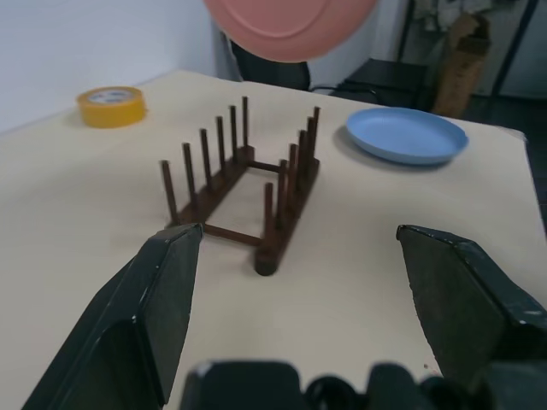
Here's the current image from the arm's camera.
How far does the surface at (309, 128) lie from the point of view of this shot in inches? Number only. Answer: 14.6
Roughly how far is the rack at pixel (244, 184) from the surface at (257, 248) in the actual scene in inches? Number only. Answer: 5.5
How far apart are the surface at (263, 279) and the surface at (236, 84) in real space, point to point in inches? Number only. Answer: 21.6
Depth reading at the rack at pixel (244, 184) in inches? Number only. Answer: 16.6
